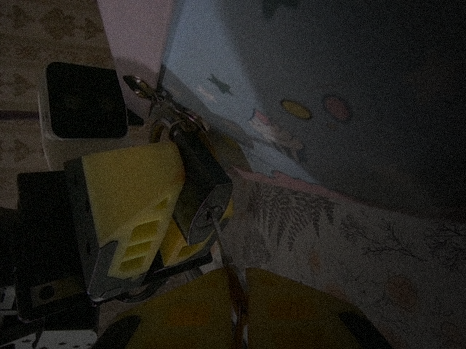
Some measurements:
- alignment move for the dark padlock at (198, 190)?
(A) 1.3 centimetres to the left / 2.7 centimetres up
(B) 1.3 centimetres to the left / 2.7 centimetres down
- A
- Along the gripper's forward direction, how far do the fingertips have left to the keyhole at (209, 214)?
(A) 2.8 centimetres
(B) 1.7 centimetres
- B
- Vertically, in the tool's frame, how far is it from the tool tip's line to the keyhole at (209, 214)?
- 1.6 centimetres up.
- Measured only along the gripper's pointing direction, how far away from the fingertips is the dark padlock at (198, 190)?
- 1.4 centimetres.
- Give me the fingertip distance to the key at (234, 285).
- 1.3 centimetres.
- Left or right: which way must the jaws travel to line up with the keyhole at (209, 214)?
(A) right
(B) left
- B
